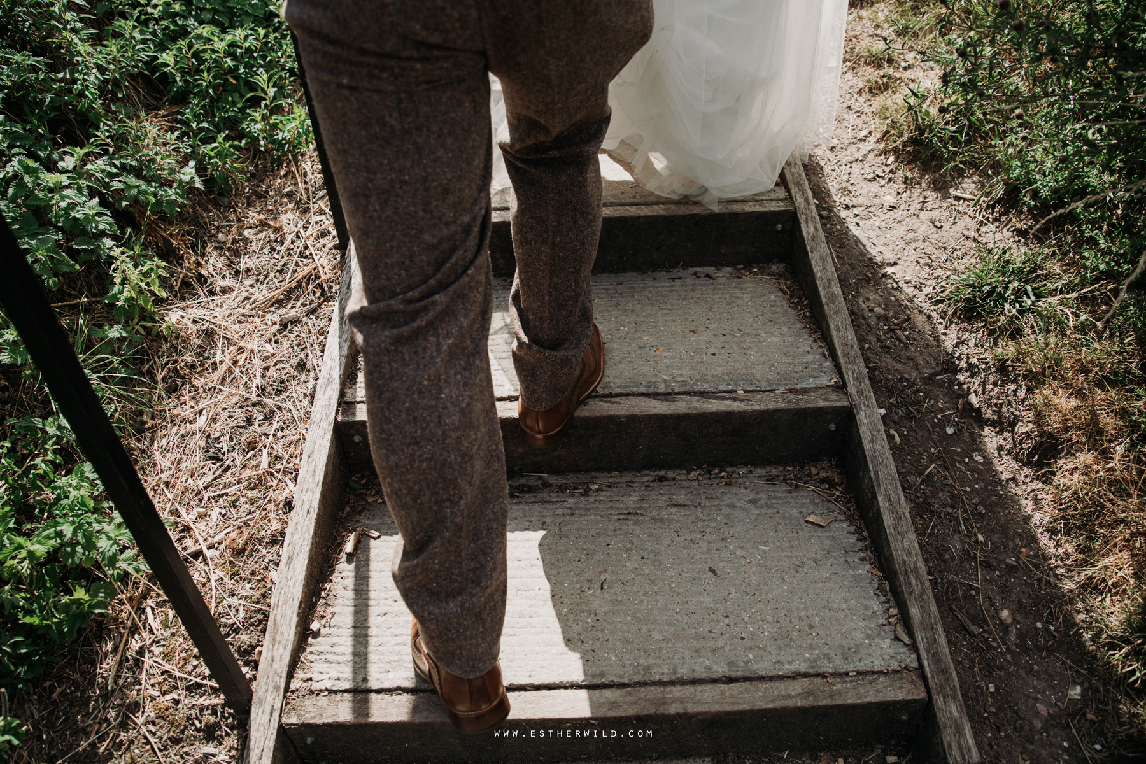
Can you estimate how wide the brown leather shoe at pixel x=564, y=410 actually is? Measure in feet. Reply in plain English.

Best guess: 0.3 feet.

What is the longest measurement of the concrete step at pixel x=672, y=382? Measure in feet. Reply in plain English.

It's 2.9 feet long.

What's the depth to the concrete step at pixel x=672, y=382? Measure in feet. Reply in plain English.

4.5 feet from the camera.

Next, the distance between the concrete step at pixel x=672, y=382 and the weathered wooden plank at pixel x=661, y=432. Measure in feet. Reply in plain English.

I'd say 0.3 feet.

The weathered wooden plank at pixel x=661, y=432, length end to end? Measure in feet. Reply in plain English.

2.9 feet end to end.

